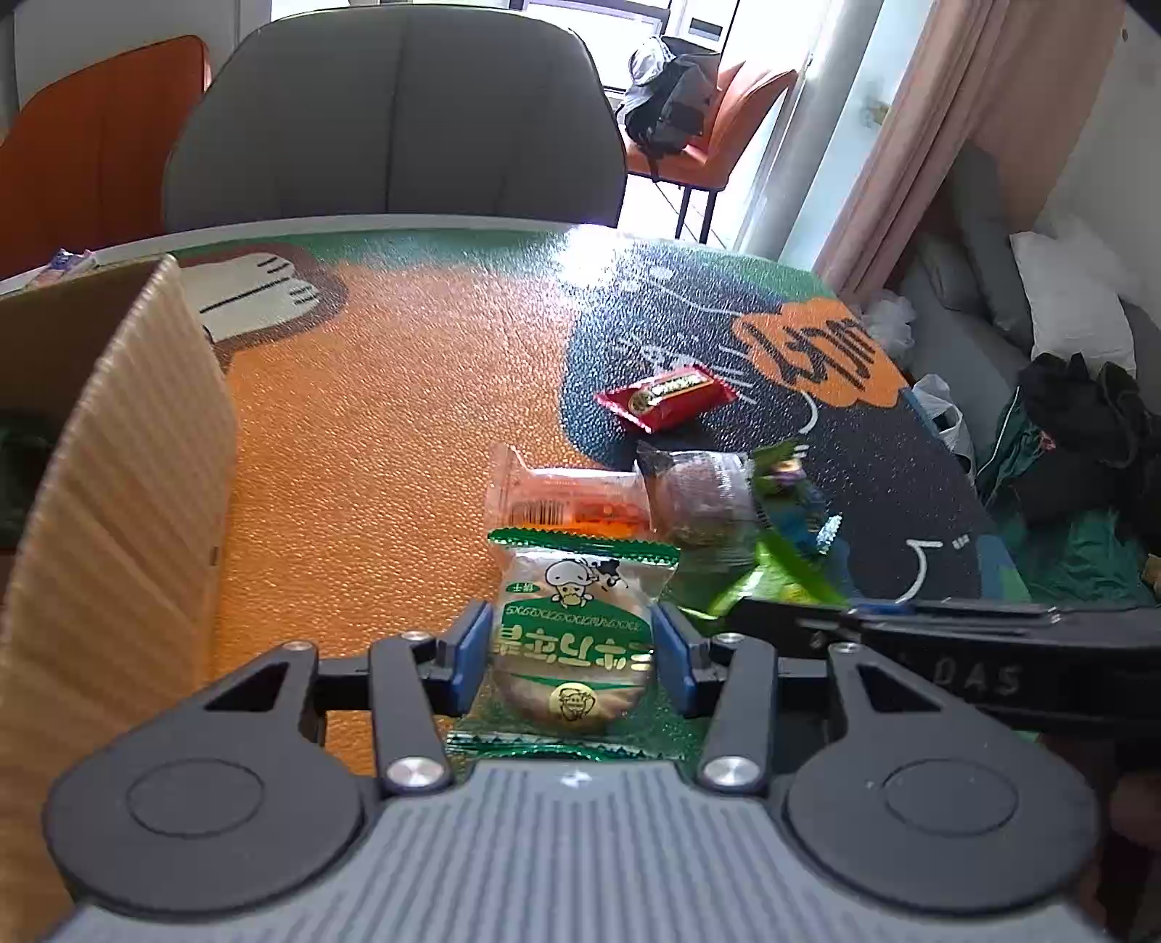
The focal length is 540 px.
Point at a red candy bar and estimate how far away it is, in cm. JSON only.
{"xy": [665, 395], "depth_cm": 24.8}
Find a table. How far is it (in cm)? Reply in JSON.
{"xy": [392, 378], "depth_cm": 24.7}
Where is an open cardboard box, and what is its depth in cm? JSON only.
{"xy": [122, 494], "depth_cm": 9.5}
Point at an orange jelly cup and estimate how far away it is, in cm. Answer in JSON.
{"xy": [567, 500], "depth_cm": 19.8}
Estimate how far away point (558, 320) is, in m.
0.300
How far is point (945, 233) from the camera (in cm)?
140.2
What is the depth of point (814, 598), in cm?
18.4
